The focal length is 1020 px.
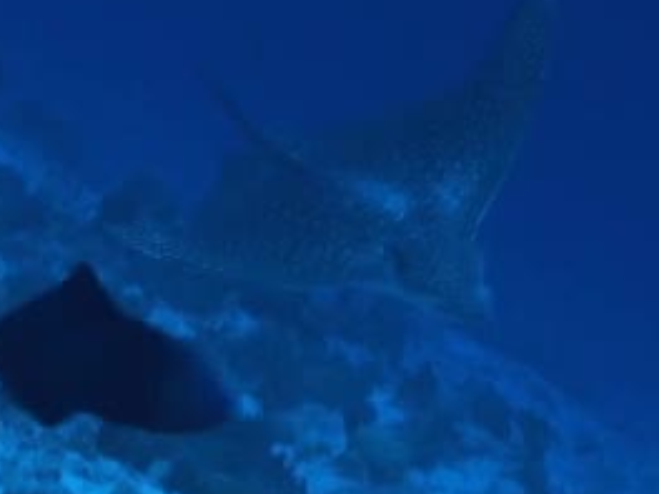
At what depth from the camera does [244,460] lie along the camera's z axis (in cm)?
1519

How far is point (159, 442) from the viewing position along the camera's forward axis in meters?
14.0

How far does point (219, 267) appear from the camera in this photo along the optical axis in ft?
39.0

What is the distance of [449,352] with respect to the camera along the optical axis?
1072 inches

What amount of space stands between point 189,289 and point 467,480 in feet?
21.5

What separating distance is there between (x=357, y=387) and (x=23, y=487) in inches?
365

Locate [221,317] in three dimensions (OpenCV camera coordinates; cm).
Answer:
(-209, 137, 2017)

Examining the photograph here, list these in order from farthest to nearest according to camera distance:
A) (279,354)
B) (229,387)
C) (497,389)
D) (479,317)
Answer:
(497,389), (279,354), (479,317), (229,387)

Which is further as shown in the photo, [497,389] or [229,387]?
[497,389]

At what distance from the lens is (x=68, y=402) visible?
4.00 metres

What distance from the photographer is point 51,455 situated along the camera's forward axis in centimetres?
1252

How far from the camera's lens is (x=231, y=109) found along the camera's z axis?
38.3 feet

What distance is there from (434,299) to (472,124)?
359 cm

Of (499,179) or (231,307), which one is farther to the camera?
(231,307)

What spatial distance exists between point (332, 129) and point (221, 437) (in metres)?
5.19

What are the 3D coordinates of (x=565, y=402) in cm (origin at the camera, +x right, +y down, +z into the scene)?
(714, 470, 3066)

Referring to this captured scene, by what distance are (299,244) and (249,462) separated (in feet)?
14.4

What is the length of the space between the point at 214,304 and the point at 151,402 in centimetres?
1673

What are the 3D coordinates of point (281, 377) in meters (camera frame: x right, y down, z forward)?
(-0.86, 2.40, 18.90)

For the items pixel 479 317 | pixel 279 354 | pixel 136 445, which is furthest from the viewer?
pixel 279 354

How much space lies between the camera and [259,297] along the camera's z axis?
828 inches

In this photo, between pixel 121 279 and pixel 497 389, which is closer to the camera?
pixel 121 279

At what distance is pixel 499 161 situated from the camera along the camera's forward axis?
542 inches
